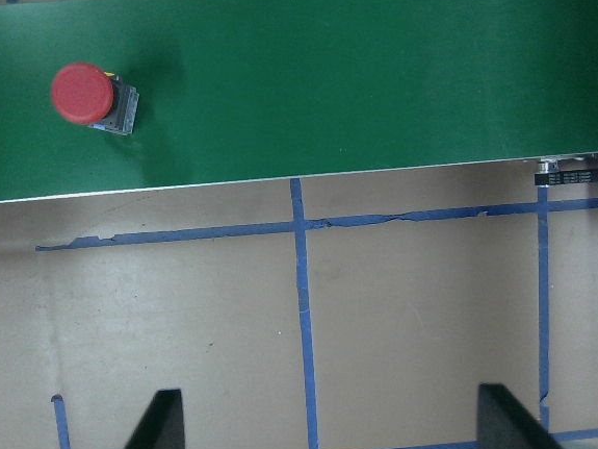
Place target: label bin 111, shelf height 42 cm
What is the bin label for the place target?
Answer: The bin label for the place target is 111.
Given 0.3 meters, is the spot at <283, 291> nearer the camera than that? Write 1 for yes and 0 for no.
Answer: 0
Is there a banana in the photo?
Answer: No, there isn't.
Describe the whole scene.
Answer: A flat green surface fills the upper part of the view, with a round red button on a small base near its left side. Below it is a pale, scuffed surface marked with lines of blue tape. Two dark gripper fingers show at the bottom edge.
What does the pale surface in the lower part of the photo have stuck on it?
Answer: Lines of blue tape.
